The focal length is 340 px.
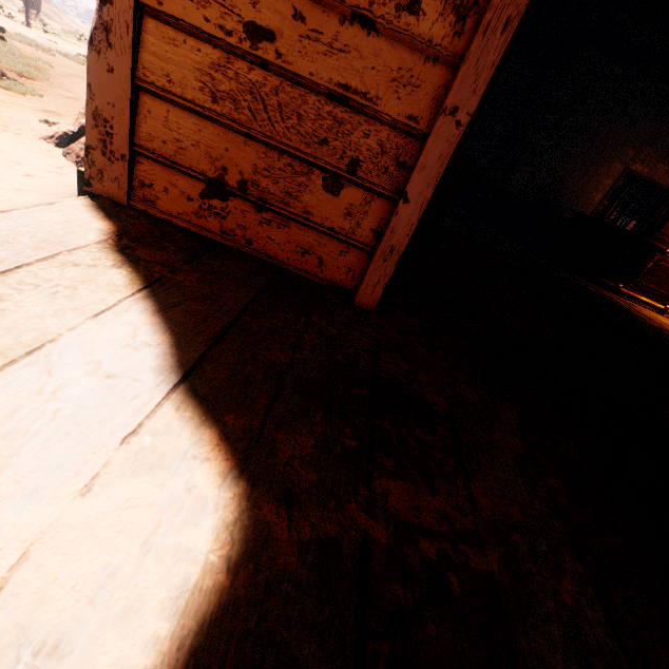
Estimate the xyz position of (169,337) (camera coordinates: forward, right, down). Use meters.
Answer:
(0.82, -0.40, 0.01)

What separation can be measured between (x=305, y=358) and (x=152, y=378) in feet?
1.26

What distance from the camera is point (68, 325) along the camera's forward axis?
736mm

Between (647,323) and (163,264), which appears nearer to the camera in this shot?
(163,264)

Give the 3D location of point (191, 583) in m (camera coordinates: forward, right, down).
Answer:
(0.45, -0.19, 0.33)

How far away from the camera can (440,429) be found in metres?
0.91

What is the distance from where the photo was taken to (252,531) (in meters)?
0.52

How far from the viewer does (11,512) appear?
0.44 metres

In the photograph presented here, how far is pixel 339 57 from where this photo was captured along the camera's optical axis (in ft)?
3.58

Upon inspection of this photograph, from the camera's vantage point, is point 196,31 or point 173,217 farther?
point 173,217

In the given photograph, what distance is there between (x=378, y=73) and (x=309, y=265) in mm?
690

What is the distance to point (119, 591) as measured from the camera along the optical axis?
415 mm

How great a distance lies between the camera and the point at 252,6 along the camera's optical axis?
1.06 m

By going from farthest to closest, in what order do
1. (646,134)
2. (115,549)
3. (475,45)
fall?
(646,134)
(475,45)
(115,549)

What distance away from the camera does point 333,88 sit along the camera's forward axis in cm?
112

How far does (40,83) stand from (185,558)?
11239 mm

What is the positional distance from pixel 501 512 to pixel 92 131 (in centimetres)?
181

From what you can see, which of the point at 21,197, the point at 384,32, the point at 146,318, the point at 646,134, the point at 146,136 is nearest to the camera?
the point at 146,318

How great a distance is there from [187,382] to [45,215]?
866 mm

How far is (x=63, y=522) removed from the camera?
0.45 m

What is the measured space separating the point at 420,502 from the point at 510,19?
125 cm

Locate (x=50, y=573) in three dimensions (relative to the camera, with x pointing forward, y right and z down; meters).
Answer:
(0.40, -0.34, 0.29)

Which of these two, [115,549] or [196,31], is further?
[196,31]
